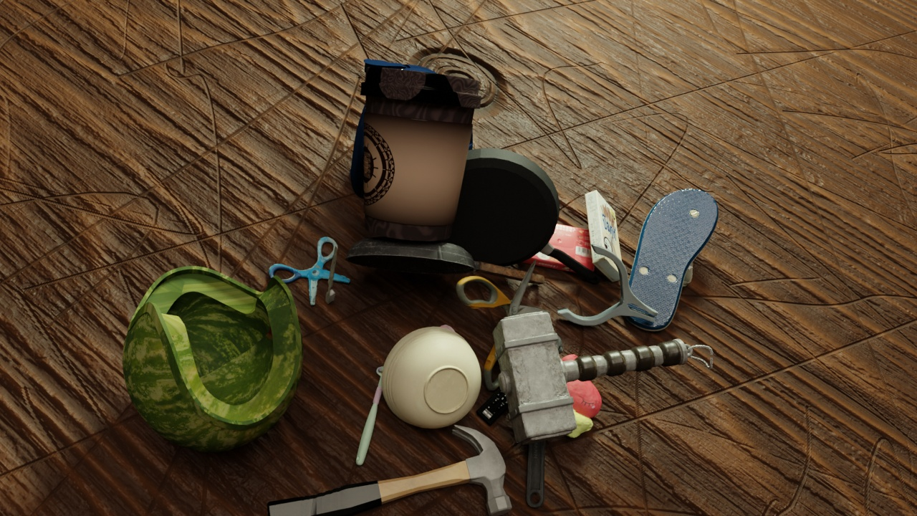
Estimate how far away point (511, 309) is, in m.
1.02
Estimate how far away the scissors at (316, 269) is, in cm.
109.5
